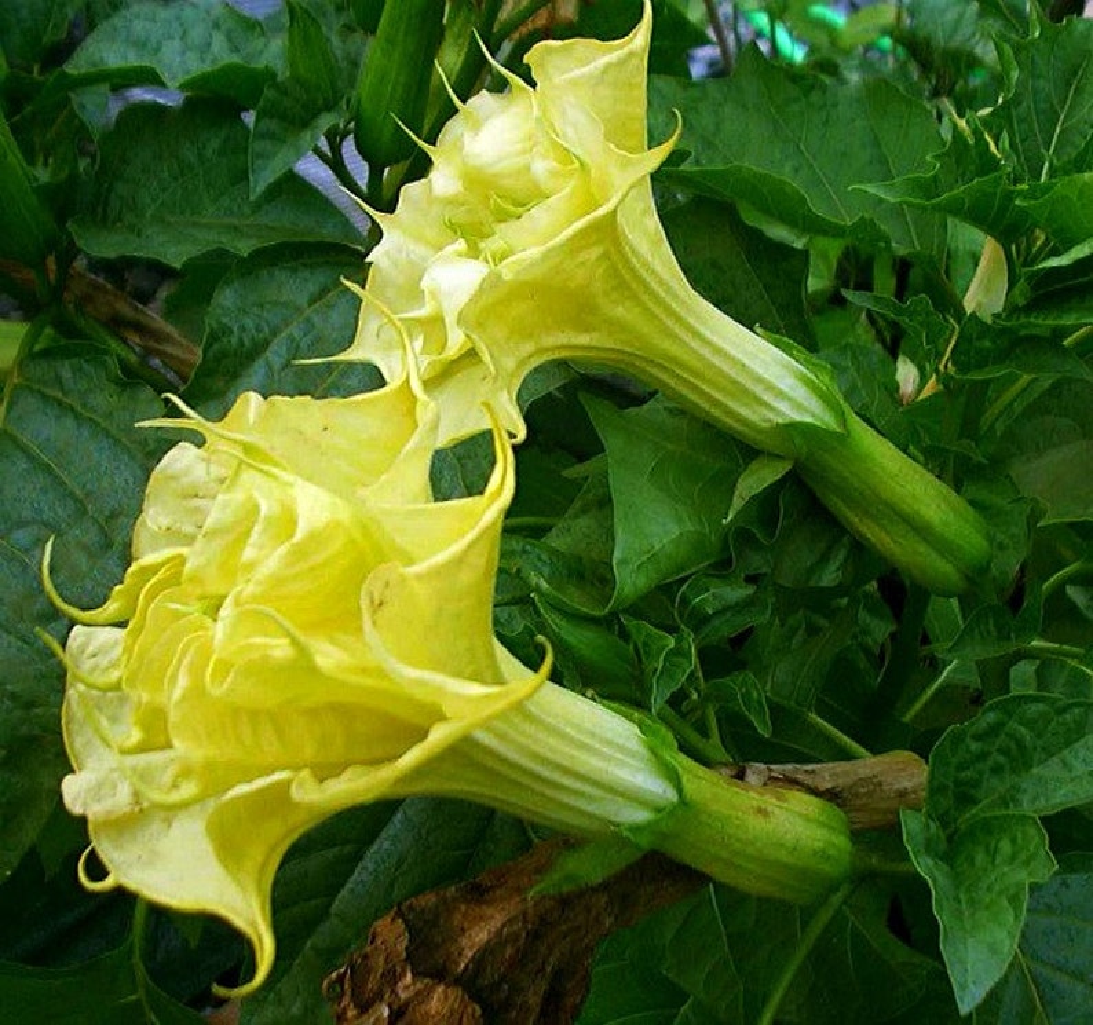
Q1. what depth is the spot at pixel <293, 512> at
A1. 0.361 m

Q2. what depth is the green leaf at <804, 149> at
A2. 0.516 m

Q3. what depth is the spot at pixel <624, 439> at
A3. 0.455 m

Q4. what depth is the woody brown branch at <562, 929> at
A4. 0.427 m

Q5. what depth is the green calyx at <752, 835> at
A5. 0.418 m

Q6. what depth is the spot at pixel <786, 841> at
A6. 0.421 m

